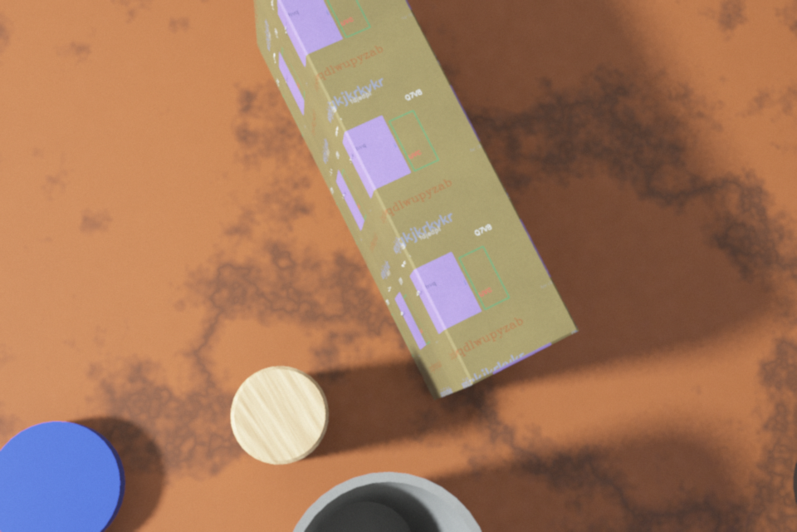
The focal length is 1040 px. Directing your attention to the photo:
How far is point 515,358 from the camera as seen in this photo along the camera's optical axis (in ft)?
1.129

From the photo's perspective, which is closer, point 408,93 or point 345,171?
point 408,93

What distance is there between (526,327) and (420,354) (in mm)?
75

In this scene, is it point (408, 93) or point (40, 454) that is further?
point (40, 454)

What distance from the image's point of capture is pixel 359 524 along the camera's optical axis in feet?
1.365

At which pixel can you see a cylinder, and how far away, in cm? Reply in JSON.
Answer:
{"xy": [279, 415], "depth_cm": 36.6}

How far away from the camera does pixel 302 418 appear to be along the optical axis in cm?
36.7

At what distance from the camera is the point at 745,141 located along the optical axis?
46.7cm

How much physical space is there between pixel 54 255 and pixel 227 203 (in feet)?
0.240

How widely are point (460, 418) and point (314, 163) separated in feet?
0.407

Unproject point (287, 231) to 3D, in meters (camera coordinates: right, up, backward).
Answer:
(-0.047, 0.015, -0.439)

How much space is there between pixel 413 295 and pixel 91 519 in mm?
152

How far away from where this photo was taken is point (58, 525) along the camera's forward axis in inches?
15.56

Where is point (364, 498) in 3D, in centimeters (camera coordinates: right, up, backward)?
(-1.3, -8.8, -39.6)

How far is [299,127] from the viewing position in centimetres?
44.4

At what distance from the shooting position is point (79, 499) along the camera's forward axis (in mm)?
398

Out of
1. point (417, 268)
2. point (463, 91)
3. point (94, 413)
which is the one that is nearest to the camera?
point (417, 268)

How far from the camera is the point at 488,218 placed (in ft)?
1.154
